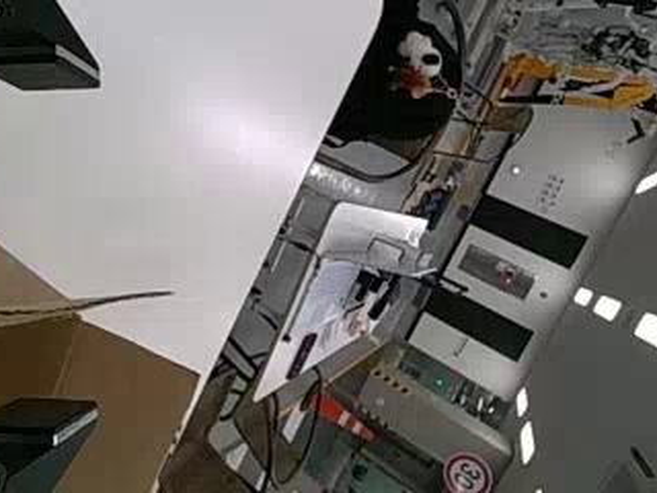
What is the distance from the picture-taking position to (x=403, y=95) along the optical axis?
1130mm

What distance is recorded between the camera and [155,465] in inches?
9.58

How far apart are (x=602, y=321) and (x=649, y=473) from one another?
359.3 centimetres

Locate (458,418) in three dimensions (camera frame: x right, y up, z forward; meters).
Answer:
(2.220, -2.935, 7.674)

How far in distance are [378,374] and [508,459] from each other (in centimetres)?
244.3

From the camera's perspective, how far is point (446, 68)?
111.5 centimetres

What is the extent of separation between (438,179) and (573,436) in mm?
3349

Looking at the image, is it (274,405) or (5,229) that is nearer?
(5,229)

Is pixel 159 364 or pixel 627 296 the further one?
pixel 627 296

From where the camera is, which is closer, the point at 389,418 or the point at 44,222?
the point at 44,222

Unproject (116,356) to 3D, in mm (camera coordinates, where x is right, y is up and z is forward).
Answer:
(-115, -59, 234)

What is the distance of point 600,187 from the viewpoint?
8.800m

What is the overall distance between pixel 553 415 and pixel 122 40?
7294 mm

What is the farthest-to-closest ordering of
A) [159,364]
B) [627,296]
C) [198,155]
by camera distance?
1. [627,296]
2. [198,155]
3. [159,364]

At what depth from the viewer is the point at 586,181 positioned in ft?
29.213

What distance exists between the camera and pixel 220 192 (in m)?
0.483

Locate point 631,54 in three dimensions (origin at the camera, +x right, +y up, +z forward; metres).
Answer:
(2.129, 1.355, 3.183)

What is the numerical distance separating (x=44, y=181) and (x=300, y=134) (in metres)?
0.315

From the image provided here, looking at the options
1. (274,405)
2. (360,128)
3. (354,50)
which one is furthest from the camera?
(274,405)

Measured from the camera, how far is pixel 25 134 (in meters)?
0.282

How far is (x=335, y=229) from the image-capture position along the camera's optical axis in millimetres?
1149

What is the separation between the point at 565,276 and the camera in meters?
9.114

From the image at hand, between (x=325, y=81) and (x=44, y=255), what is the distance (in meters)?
0.371
